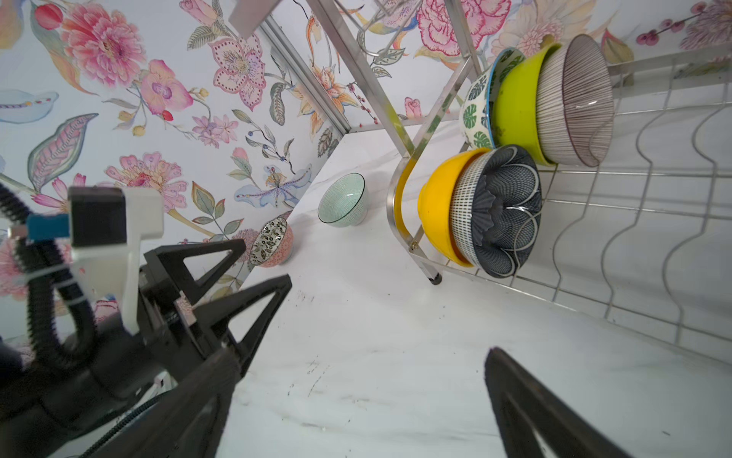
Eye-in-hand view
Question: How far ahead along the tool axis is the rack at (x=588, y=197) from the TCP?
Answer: 20.4 cm

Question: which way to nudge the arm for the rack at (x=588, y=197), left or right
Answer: right

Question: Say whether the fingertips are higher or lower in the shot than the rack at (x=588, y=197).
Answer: lower

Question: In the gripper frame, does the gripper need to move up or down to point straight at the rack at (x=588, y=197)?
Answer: down

